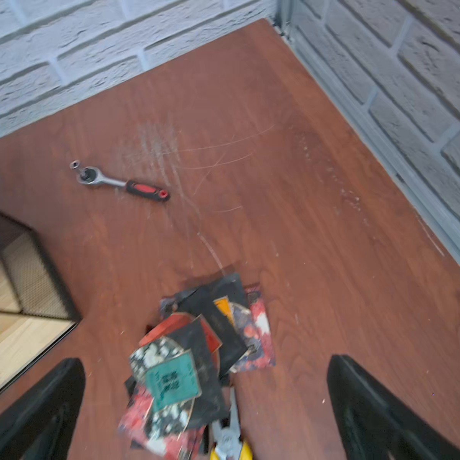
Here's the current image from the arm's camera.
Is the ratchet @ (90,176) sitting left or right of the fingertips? left
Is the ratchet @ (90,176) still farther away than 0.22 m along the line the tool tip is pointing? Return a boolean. true
